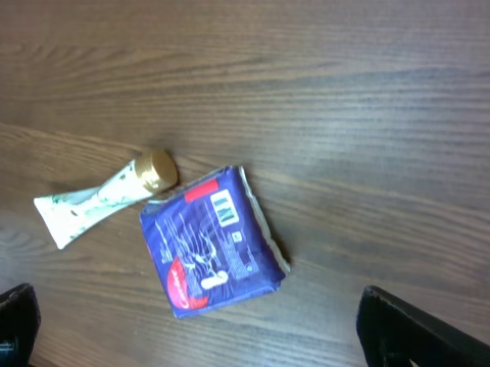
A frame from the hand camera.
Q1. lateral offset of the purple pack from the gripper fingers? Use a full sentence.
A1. Measured left/right from the fingertips, the purple pack sits 2.3 cm to the right.

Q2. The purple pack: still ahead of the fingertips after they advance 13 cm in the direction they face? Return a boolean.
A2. True

